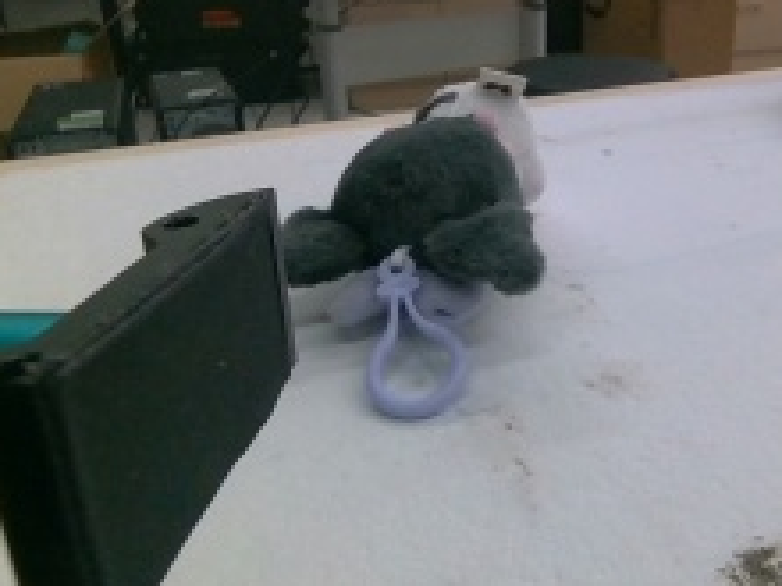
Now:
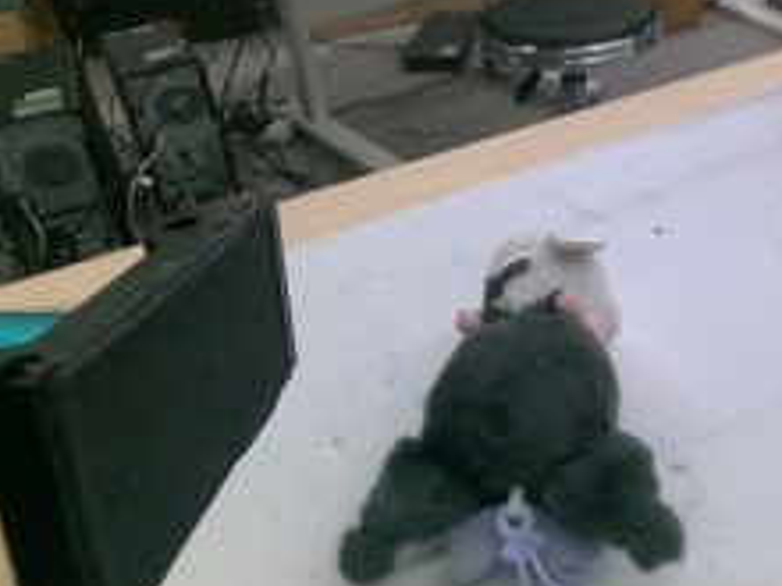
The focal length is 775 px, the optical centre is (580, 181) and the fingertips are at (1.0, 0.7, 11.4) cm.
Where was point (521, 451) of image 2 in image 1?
[410, 203]
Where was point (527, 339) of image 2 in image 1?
[436, 125]
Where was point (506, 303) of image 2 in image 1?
[428, 118]
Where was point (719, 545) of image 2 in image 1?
[597, 334]
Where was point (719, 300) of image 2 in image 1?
[650, 194]
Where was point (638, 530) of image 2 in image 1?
[498, 251]
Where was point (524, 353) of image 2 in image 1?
[429, 131]
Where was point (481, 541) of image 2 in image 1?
[363, 285]
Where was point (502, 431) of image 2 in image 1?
[395, 183]
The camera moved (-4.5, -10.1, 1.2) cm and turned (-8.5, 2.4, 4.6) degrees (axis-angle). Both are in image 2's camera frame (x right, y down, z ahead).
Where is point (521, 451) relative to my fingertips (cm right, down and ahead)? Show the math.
Match in image 1: (410, 203)
Lens distortion: small
Without the rotation = (410, 203) rotated by (8.5, -2.4, -4.6) degrees = (372, 102)
Disparity in y = 102 − 451 = -349 px
Pixels from centre = 102 − 181 = -79 px
Depth = (focal length × move down − pixels from centre × move ahead) / disparity = (775 × (-10.1) − (-79) × 1.2) / (-349) = (-7827.5 − (-94.8)) / (-349) = -7732.7 / (-349) = 22.2 cm
Right of the camera = (x − centre x) × depth / focal length = (521 − 580) × 22.2 / 775 = -1.7 cm
Down from the camera = (y − centre y) × depth / focal length = (451 − 181) × 22.2 / 775 = 7.7 cm
From the fingertips = (right, down, depth) − fingertips = (-1.7, 7.7, 22.2) − (1.0, 0.7, 11.4) = (-2.7, 7.0, 10.8) cm
Between the fingers? no
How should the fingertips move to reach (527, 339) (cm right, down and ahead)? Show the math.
Match in image 1: (436, 125)
Lens distortion: small
Without the rotation = (436, 125) rotated by (8.5, -2.4, -4.6) degrees = (390, 20)
Disparity in y = 20 − 339 = -319 px
Pixels from centre = 20 − 181 = -161 px
Depth = (focal length × move down − pixels from centre × move ahead) / disparity = (775 × (-10.1) − (-161) × 1.2) / (-319) = (-7827.5 − (-193.2)) / (-319) = -7634.3 / (-319) = 23.9 cm
Right of the camera = (x − centre x) × depth / focal length = (527 − 580) × 23.9 / 775 = -1.6 cm
Down from the camera = (y − centre y) × depth / focal length = (339 − 181) × 23.9 / 775 = 4.9 cm
From the fingertips = (right, down, depth) − fingertips = (-1.6, 4.9, 23.9) − (1.0, 0.7, 11.4) = (-2.6, 4.2, 12.5) cm
Between the fingers? no
